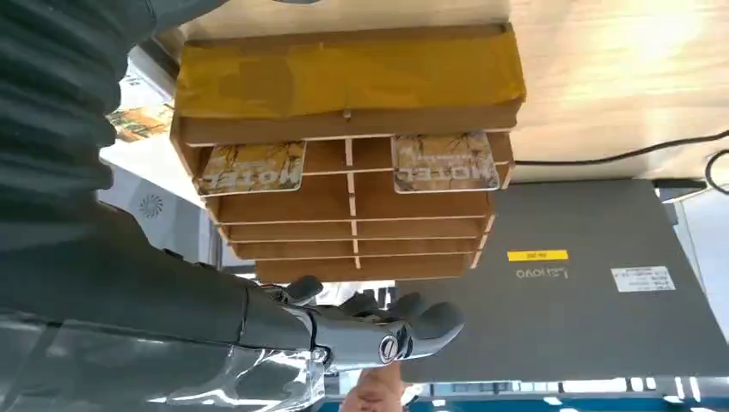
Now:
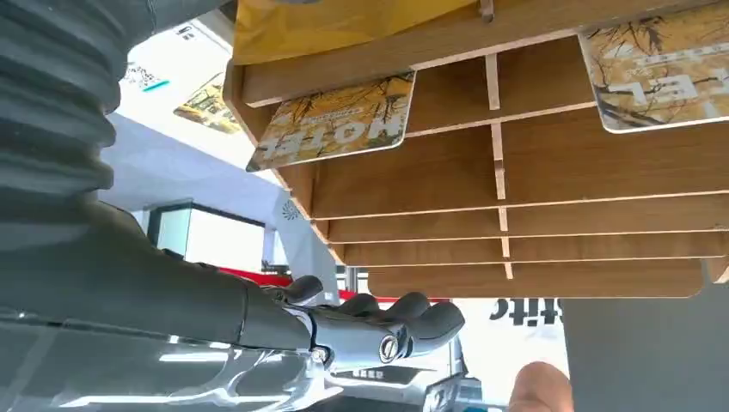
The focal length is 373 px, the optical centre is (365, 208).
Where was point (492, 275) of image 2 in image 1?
[344, 266]
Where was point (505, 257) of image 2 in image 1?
[355, 253]
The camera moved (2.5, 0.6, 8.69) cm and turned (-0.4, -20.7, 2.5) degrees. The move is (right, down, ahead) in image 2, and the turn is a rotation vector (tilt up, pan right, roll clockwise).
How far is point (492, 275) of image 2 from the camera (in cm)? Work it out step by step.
Match in image 1: (344, 266)
Lens distortion: small
Corrected for the turn = (344, 266) rotated by (0.4, 20.7, -2.5) degrees = (485, 264)
Disparity in y = 264 - 275 = -11 px
Pixels from centre = 264 - 208 = 56 px
Depth = (focal length × move down - pixels from centre × move ahead) / disparity = (373 × 0.6 - 56 × 8.69) / (-11) = (223.8 - 486.64) / (-11) = -262.84 / (-11) = 23.9 cm
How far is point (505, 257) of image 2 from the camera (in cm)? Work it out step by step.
Match in image 1: (355, 253)
Lens distortion: small
Corrected for the turn = (355, 253) rotated by (0.4, 20.7, -2.5) degrees = (497, 250)
Disparity in x = 497 - 505 = -8 px, too small to triangulate
Depth ≈ 20.6 cm
